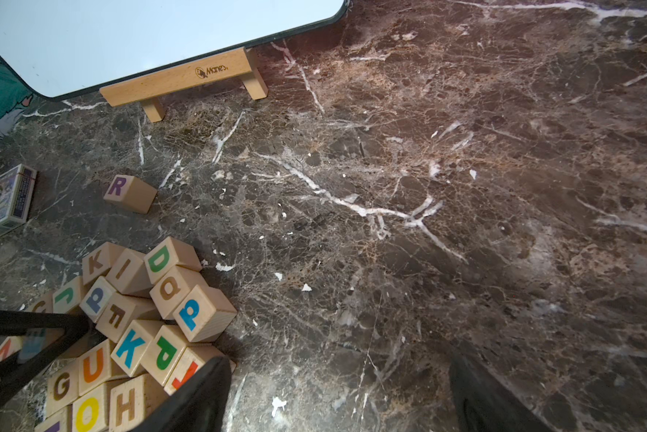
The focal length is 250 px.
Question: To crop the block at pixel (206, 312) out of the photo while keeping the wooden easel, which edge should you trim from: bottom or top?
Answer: Bottom

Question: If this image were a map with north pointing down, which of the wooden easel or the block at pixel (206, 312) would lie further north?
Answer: The block

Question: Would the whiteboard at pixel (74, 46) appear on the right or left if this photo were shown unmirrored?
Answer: Left

